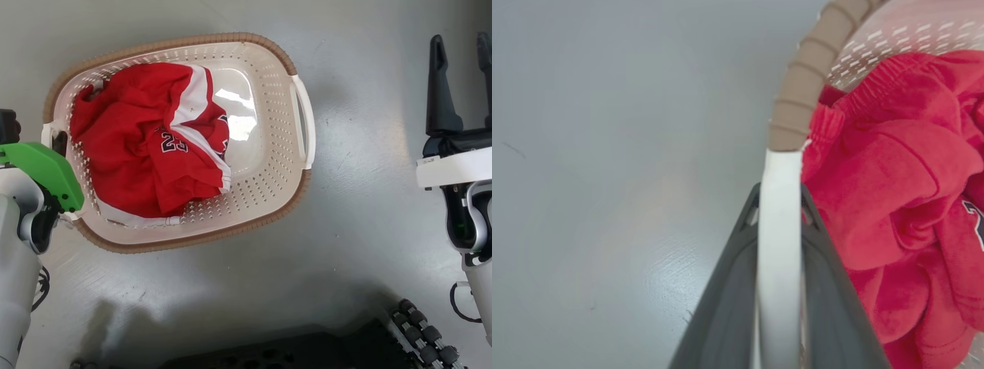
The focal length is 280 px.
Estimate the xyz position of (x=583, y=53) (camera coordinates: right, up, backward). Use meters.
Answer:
(-0.107, 0.090, -0.196)

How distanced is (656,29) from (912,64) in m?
0.167

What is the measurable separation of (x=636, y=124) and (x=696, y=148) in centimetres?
4.6

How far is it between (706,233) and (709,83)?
11.6 cm

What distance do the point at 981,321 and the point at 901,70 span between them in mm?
126

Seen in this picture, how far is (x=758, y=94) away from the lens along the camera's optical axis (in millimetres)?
207

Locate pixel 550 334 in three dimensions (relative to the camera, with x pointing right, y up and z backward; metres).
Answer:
(-0.150, -0.120, -0.234)

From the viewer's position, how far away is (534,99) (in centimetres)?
20.0

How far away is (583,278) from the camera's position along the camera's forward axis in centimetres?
22.8

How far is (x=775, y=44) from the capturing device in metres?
0.200

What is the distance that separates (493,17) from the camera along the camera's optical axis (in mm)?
188

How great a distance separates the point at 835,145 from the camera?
12.7cm

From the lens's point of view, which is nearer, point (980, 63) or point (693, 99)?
point (980, 63)

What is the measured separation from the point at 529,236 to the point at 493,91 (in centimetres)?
10.5

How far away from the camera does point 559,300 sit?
0.752 ft

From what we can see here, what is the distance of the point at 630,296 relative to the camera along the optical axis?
0.233 meters

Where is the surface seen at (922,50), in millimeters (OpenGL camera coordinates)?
(98, 72, -132)

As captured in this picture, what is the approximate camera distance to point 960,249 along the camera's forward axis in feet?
0.400

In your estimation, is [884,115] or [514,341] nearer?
[884,115]

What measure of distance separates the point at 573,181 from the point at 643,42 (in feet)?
0.372

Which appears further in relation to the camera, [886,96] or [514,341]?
[514,341]
